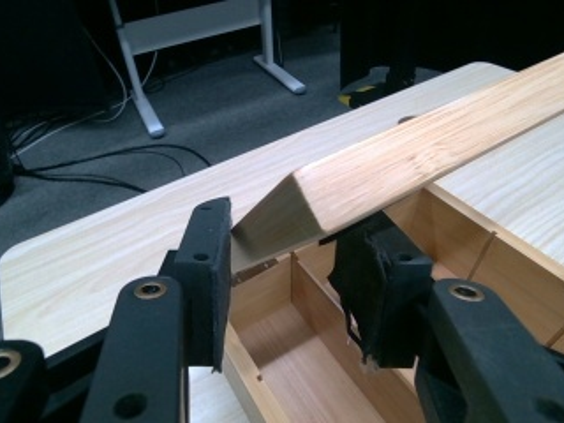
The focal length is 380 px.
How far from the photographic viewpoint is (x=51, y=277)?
376 millimetres

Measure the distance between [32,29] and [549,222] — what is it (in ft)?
6.635

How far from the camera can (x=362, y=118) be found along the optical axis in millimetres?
582

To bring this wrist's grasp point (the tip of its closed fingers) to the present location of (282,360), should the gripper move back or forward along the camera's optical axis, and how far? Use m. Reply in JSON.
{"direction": "forward", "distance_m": 0.193}

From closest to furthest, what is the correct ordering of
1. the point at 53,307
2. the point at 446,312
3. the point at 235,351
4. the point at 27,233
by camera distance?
the point at 446,312 < the point at 235,351 < the point at 53,307 < the point at 27,233

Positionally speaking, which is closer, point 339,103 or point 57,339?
point 57,339

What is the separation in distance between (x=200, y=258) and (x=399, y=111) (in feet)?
1.875

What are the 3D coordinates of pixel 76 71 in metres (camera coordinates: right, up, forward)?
(-1.004, 0.686, 1.788)

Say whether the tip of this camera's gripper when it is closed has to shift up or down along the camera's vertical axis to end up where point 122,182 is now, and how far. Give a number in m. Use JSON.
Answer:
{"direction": "up", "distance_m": 0.127}

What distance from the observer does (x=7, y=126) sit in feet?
6.258

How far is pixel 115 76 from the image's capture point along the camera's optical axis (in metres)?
2.070

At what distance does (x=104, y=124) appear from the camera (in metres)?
1.880

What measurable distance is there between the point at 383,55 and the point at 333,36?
112.9 cm

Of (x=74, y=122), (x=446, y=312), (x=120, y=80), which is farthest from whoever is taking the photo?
(x=120, y=80)

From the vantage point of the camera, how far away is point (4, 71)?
5.623ft

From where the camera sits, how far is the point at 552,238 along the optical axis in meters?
0.398

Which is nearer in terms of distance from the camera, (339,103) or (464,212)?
(464,212)

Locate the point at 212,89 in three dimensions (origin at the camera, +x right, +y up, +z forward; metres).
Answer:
(-0.391, 0.684, 2.111)

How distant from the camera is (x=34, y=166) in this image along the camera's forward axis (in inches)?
64.46

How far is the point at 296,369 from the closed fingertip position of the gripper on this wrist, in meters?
0.222

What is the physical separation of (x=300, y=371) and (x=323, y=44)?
2523mm

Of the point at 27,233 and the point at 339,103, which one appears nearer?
the point at 27,233

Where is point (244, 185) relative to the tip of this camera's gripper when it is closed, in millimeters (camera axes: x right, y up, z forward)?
(-49, 39, 362)

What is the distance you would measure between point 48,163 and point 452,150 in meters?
1.922

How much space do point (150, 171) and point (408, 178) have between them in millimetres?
1611

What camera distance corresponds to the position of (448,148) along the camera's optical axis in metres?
0.082

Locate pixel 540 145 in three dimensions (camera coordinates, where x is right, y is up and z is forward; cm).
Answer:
(32.9, 8.5, 51.3)
